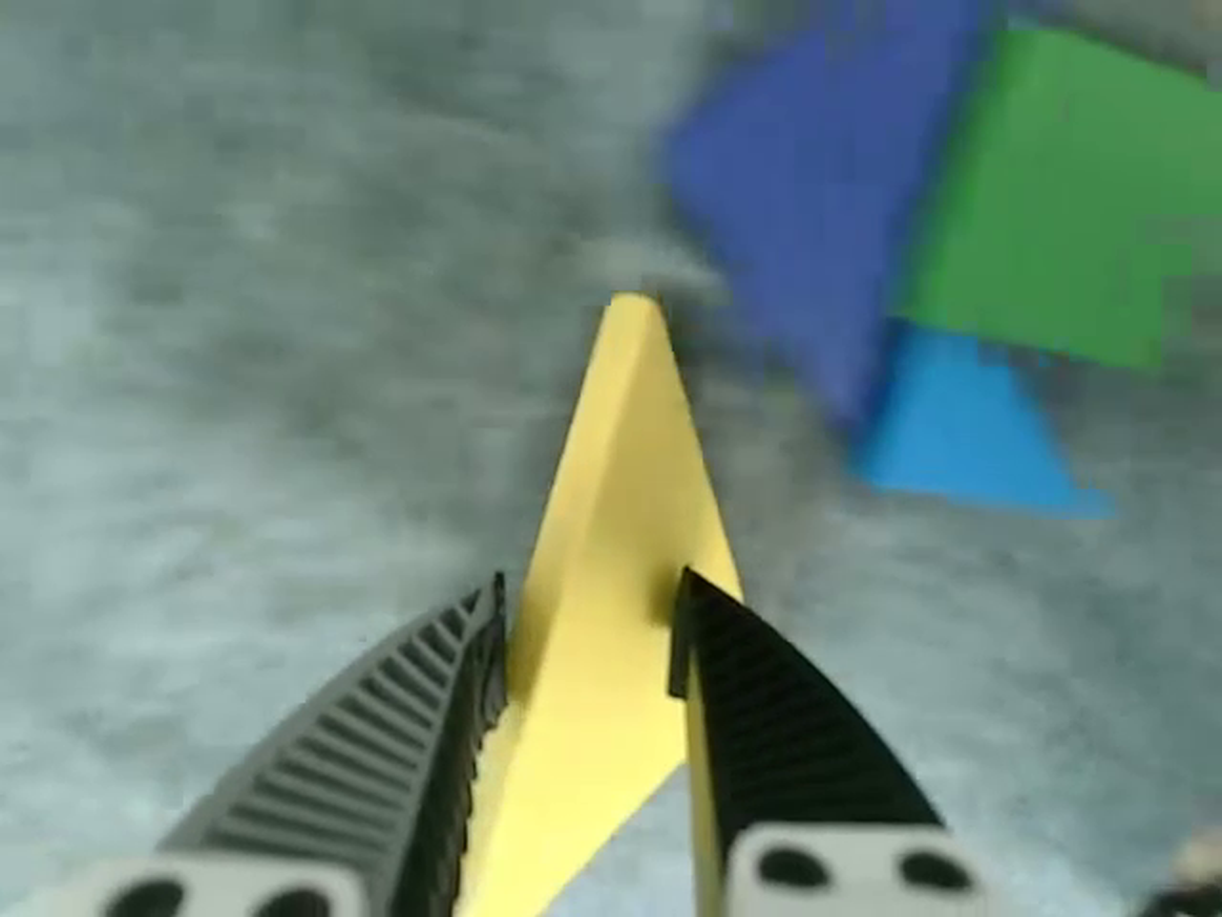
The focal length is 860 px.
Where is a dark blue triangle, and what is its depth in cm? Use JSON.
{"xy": [821, 213], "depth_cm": 11.2}
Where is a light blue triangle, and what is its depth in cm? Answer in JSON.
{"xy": [965, 430], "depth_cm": 13.0}
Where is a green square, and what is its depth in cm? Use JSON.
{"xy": [1070, 191], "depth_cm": 11.0}
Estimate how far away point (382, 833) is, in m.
0.079
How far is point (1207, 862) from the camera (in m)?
0.195
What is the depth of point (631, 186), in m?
0.109
